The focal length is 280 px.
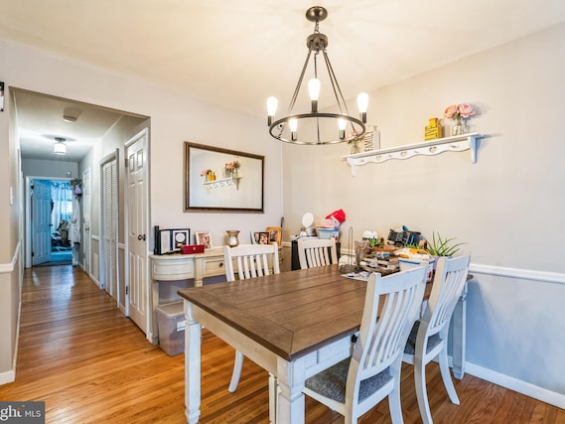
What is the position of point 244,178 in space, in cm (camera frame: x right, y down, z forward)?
(-45, -41, 340)

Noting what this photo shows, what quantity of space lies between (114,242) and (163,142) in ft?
5.97

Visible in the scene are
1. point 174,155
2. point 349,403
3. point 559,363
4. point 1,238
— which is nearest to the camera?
point 349,403

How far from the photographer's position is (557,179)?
1.74 m

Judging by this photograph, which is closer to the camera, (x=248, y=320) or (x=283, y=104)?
(x=248, y=320)

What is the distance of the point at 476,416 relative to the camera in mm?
1666

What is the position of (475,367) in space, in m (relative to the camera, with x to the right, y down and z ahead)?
(1.49, 1.20, 2.09)

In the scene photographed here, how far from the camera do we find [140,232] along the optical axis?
2944 millimetres

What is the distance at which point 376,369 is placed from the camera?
120 cm

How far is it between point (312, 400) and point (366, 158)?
7.01 feet

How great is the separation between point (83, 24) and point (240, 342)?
222 centimetres

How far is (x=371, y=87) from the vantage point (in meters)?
2.72

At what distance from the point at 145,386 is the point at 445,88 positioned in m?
3.28

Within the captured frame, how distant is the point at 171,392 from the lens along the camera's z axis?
197 cm

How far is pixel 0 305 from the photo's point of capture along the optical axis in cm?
208

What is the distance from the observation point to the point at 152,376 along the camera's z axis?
2.17m

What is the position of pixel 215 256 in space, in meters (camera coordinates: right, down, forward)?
(-0.66, 0.44, 2.79)

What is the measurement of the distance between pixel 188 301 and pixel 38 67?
218cm

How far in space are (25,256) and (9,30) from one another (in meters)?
6.04

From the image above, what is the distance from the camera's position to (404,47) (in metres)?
2.05

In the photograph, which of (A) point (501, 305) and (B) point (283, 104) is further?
(B) point (283, 104)

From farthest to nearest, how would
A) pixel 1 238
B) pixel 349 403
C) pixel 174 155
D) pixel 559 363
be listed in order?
1. pixel 174 155
2. pixel 1 238
3. pixel 559 363
4. pixel 349 403

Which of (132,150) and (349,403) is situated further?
(132,150)
